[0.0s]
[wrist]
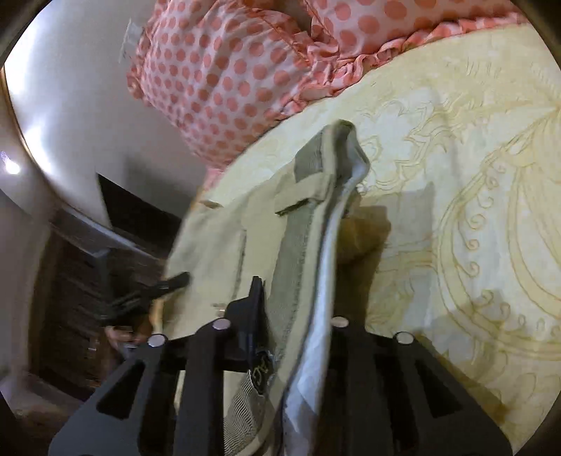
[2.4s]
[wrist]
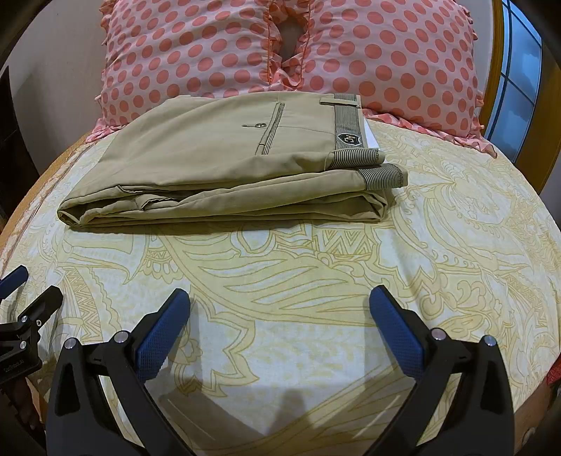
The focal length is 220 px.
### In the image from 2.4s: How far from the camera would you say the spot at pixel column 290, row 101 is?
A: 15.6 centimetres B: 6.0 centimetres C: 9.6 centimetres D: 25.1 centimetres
D

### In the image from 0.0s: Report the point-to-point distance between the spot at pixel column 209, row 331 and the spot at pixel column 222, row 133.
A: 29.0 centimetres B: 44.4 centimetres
B

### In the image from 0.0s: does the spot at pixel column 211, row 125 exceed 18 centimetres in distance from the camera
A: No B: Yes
B

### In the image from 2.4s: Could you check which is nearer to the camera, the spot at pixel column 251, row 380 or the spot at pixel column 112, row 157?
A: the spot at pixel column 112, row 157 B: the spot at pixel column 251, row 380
B

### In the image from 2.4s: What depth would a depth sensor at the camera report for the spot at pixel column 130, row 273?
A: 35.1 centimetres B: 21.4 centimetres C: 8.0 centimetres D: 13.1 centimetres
D

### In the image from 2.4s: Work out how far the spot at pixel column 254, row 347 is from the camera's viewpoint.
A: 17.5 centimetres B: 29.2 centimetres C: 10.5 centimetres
C

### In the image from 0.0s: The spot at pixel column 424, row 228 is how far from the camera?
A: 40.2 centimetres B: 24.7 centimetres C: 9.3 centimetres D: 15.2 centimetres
C

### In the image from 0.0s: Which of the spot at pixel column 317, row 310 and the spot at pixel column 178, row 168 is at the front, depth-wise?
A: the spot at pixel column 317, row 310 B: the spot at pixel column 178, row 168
A

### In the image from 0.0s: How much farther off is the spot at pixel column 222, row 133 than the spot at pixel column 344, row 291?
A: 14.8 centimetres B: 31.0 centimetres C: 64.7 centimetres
B

